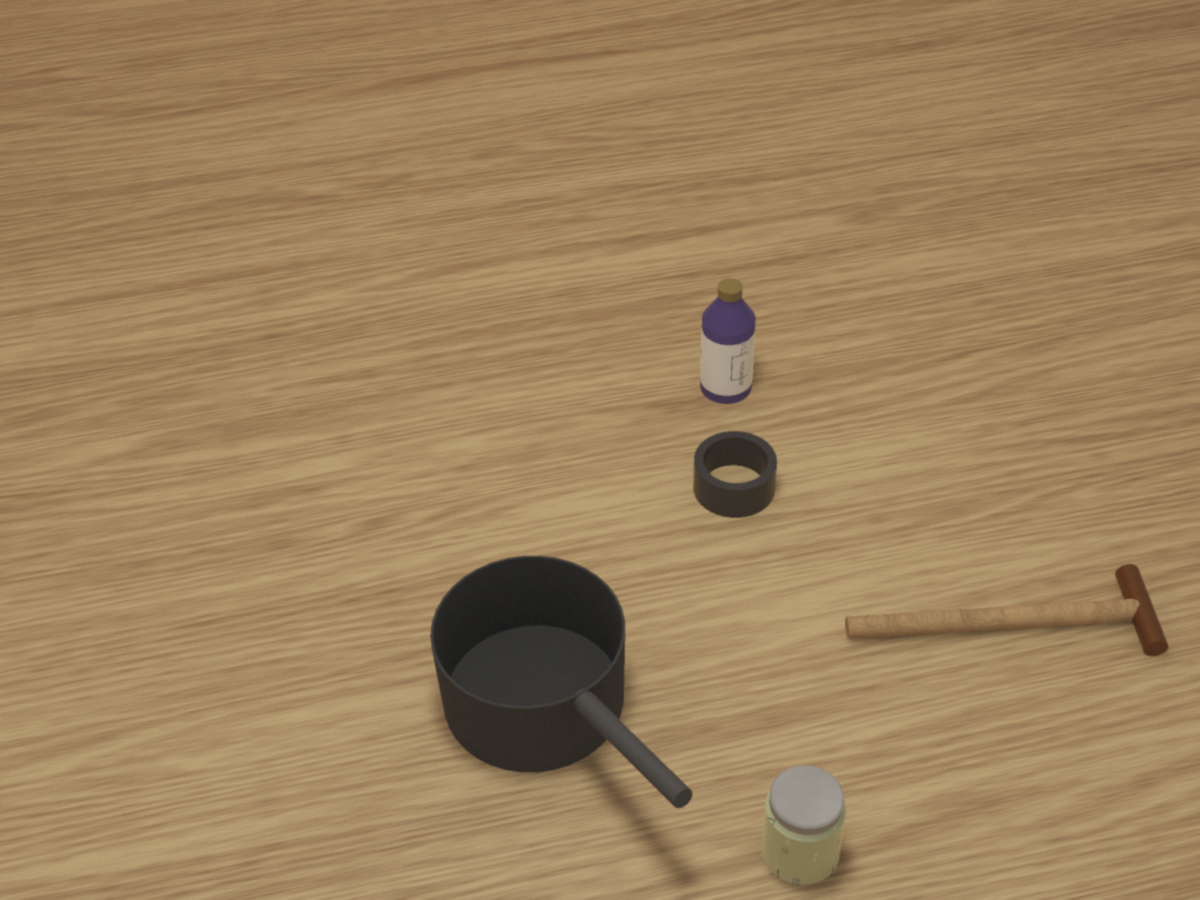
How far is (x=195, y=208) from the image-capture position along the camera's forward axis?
2.386m

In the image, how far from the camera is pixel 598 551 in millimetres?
1894

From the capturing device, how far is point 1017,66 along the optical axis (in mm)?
2606

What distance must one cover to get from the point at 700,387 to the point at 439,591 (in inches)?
17.91

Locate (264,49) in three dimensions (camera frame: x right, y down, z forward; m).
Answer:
(-0.554, -0.662, 2.694)

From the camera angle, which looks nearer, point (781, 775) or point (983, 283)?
point (781, 775)

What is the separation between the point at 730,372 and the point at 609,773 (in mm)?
574

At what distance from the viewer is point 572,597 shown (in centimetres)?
176.5

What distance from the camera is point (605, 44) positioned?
2.681 meters

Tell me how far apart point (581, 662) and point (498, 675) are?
9.1 cm

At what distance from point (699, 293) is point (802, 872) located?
90.7 centimetres

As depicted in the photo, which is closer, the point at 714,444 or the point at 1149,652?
the point at 1149,652

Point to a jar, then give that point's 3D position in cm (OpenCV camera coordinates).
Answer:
[803, 825], at (18.9, 34.8, 151.1)

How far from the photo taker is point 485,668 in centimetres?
177.2

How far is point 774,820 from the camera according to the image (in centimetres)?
153.5

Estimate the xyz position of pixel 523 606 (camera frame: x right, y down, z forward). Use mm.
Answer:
(-84, 172, 1789)

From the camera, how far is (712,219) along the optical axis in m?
2.339
